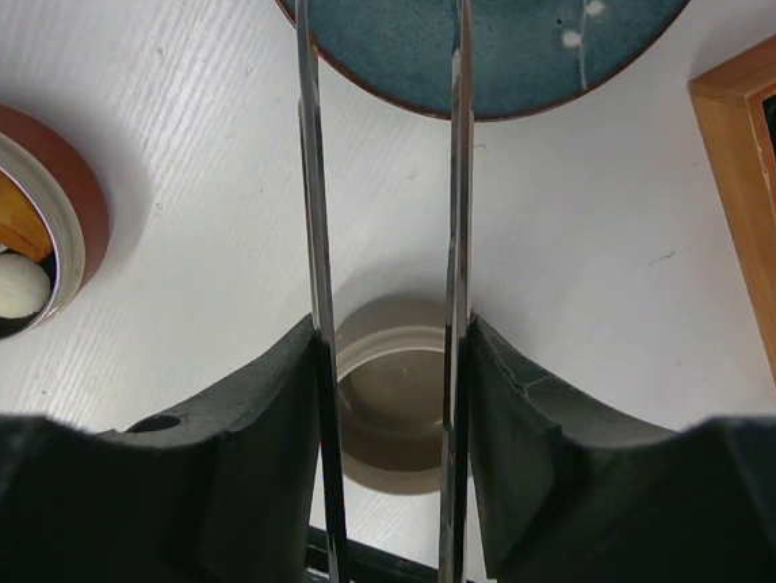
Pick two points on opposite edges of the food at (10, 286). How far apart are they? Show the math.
Physical size ≈ 3.1 cm
Edge pixels: (10, 254), (10, 317)
Size in the image = 317 - 254 = 63 px
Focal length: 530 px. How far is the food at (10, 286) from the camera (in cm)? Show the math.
Depth = focal length · physical size / size in the image = 530 · 3.1 / 63 = 26.1 cm
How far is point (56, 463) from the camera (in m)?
0.034
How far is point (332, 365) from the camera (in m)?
0.135
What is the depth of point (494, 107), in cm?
25.1
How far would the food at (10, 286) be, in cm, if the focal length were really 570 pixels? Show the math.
Depth = focal length · physical size / size in the image = 570 · 3.1 / 63 = 28.0 cm
